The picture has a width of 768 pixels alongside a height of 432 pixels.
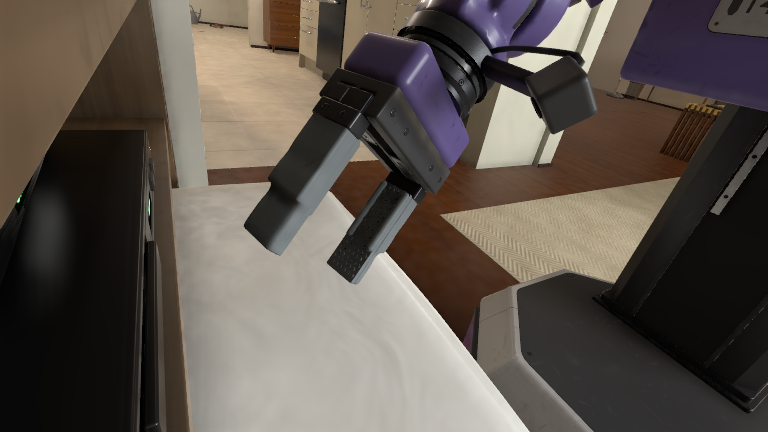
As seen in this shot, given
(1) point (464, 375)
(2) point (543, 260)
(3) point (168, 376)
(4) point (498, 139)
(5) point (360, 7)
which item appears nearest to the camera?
(3) point (168, 376)

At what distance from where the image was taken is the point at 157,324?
194 mm

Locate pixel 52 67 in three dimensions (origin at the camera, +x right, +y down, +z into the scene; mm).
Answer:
(-45, -20, 47)

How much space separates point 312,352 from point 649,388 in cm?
51.5

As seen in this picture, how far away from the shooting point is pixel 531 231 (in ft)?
4.614

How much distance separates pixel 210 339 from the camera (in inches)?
11.58

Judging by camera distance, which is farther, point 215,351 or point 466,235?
point 466,235

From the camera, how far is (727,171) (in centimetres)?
49.5

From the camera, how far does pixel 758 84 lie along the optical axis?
1.077 feet

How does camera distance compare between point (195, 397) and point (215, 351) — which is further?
point (215, 351)

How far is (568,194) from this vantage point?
1.831m

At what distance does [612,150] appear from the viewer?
9.247 ft

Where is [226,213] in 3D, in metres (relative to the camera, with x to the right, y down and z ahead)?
(-0.212, -0.003, 0.472)

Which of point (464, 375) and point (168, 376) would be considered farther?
point (464, 375)

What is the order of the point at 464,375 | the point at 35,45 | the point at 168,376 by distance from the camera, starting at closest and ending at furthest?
the point at 35,45, the point at 168,376, the point at 464,375

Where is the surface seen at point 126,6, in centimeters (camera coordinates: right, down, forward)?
(-12.8, -10.4, 17.4)

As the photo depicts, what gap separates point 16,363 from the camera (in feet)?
0.496

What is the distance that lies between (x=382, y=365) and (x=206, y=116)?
2.124m

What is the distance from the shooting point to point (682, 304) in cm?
56.0

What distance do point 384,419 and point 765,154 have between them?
1.920 ft

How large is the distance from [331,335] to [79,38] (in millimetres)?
293

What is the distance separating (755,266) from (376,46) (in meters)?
0.612

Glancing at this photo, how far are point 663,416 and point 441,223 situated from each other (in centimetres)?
92.9
